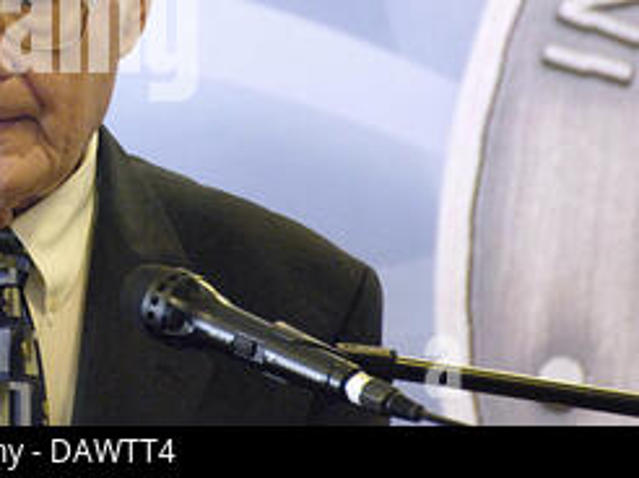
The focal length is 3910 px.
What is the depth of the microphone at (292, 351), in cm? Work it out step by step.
Edges: (137, 311), (437, 419)
True span across the view ~ 17.0 cm
Span in the image = sqrt((437 - 137)**2 + (419 - 311)**2) = 319 px
Depth = focal length * true span / span in the image = 3910 * 17.0 / 319 = 208.4 cm
